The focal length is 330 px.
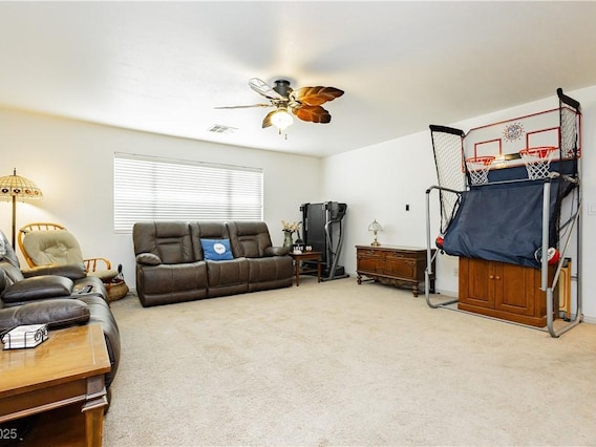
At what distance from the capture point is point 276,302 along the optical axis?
4309 mm

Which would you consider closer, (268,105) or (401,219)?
(268,105)

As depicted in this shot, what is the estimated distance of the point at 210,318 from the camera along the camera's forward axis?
361cm

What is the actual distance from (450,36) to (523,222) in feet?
6.61

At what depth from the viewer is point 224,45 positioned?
8.48 feet

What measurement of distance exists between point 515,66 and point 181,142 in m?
4.60

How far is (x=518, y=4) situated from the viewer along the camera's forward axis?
2.15m

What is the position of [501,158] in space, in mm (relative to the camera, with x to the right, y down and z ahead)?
(2455, -781, 4002)

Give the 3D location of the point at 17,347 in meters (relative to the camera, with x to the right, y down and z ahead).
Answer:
(-1.16, 0.51, 1.34)

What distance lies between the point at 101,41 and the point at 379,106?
114 inches

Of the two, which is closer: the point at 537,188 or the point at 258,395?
the point at 258,395

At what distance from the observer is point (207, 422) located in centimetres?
173

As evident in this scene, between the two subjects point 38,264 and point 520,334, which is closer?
point 520,334

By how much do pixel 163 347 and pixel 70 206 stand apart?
295 cm

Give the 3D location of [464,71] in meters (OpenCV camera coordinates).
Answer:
(1.56, -1.42, 3.10)

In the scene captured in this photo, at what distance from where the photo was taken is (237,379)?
86.7 inches

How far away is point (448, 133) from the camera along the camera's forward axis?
448 centimetres

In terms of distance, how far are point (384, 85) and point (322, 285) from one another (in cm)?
327

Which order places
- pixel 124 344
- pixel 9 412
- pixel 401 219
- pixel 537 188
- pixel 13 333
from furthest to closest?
pixel 401 219 → pixel 537 188 → pixel 124 344 → pixel 13 333 → pixel 9 412

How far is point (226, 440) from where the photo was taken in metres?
1.59

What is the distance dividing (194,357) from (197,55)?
8.07 feet

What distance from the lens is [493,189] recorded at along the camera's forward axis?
12.4 feet

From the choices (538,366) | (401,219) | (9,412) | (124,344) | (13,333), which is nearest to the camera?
(9,412)
